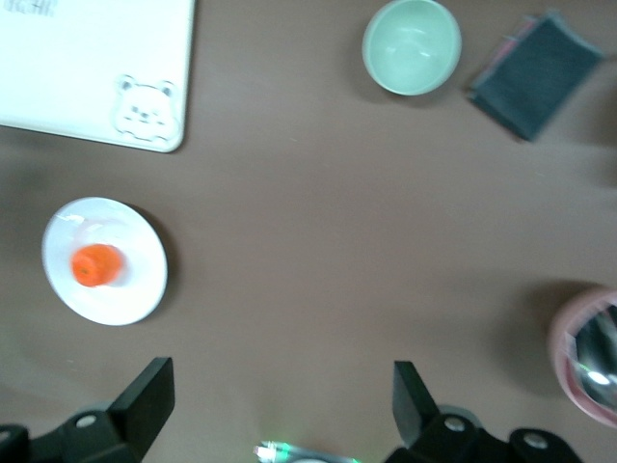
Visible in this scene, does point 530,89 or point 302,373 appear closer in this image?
point 530,89

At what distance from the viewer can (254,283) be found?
63.9cm

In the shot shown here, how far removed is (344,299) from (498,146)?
0.334 metres

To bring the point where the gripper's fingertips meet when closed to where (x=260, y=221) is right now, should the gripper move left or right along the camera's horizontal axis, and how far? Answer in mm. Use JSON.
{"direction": "left", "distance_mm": 72}

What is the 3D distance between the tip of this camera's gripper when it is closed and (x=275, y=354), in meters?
0.523

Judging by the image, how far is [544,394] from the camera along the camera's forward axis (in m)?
0.609

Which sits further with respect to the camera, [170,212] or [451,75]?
[170,212]

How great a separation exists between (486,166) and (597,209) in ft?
0.569

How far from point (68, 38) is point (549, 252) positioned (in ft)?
2.720

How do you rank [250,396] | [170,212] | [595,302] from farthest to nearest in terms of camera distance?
[250,396] → [170,212] → [595,302]

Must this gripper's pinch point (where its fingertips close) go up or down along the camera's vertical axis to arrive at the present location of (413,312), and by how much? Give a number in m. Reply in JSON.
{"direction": "down", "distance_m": 0.070}

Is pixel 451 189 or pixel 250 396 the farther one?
pixel 250 396

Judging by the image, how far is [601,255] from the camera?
1.825 ft

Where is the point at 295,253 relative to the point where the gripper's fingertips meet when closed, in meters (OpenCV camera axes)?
(-0.015, -0.026, 0.455)

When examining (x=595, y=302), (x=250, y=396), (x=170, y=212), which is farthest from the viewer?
(x=250, y=396)

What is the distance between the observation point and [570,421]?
0.611m

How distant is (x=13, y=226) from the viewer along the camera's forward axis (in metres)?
0.682

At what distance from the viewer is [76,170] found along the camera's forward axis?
0.643 meters

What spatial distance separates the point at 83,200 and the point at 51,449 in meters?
0.608

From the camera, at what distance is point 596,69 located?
51.2cm

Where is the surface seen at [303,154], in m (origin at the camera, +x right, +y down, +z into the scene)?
(-0.012, -0.123, 0.587)

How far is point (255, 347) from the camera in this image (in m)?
0.663

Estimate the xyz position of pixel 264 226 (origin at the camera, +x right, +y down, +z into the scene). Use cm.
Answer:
(-7.7, -1.1, 61.8)

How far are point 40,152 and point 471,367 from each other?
2.711 feet

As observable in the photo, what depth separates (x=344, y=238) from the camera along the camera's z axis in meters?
0.604

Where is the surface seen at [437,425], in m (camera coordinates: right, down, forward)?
(0.036, 0.054, 0.105)

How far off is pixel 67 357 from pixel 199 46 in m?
0.630
